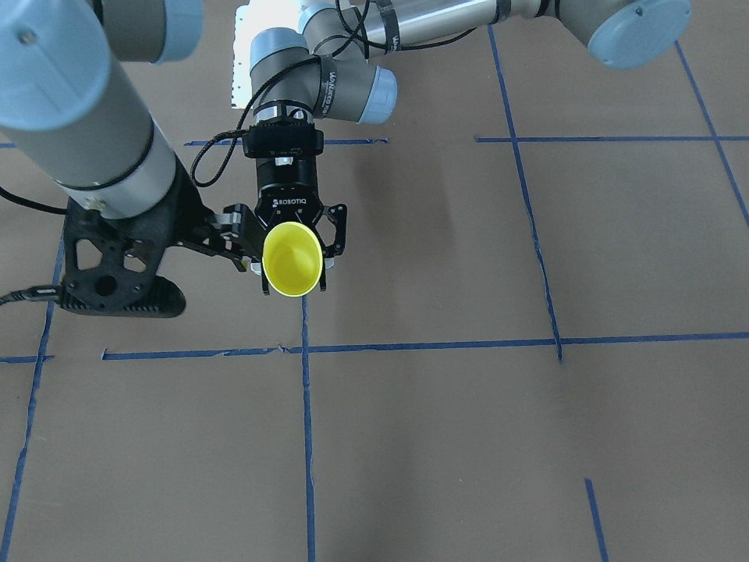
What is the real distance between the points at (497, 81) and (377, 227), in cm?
42.3
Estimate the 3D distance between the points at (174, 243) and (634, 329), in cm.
76.8
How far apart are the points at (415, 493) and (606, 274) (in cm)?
49.2
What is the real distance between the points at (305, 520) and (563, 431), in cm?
39.9
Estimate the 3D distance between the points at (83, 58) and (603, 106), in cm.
106.0
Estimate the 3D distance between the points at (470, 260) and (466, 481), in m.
0.357
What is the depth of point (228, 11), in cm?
112.3
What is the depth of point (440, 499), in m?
0.754
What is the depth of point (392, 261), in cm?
90.2
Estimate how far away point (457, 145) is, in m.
1.011
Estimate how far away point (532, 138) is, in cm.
102.2
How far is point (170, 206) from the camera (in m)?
0.393
